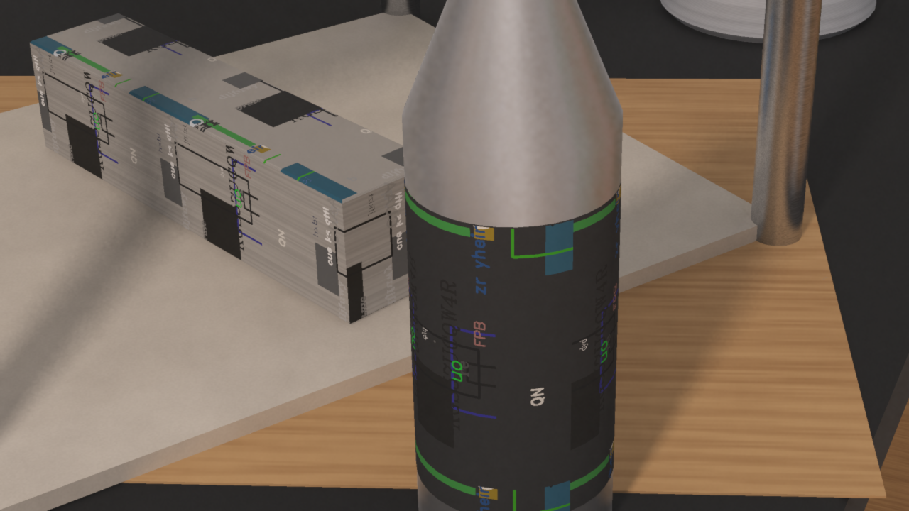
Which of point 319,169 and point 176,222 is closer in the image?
point 319,169

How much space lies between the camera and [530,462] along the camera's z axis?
0.43m

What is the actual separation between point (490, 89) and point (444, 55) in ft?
0.05

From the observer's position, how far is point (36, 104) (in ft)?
2.28

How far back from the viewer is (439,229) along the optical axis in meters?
0.41

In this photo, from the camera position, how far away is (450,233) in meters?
0.41

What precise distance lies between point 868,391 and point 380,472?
14.9 cm

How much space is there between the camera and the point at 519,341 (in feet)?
1.36

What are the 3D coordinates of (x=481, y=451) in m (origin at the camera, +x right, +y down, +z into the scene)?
(0.007, 0.049, 0.432)

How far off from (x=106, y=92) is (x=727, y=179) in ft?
0.74

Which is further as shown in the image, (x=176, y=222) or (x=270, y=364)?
(x=176, y=222)

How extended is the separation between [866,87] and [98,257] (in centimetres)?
32.2

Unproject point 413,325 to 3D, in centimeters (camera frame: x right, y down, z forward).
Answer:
(-1.0, 1.8, 43.5)

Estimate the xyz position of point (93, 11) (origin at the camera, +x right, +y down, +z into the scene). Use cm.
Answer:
(-16.8, -11.3, 80.1)

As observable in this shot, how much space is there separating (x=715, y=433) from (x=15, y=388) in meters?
0.21

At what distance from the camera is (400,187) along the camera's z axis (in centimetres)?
53.6

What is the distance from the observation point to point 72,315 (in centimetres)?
55.2

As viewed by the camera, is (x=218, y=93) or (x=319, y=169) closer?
(x=319, y=169)

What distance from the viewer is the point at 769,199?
58.5 cm

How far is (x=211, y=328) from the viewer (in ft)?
1.78

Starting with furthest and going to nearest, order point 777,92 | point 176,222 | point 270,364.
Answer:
point 176,222
point 777,92
point 270,364

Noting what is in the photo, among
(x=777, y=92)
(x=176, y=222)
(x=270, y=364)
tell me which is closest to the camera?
(x=270, y=364)

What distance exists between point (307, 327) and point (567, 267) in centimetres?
15.4
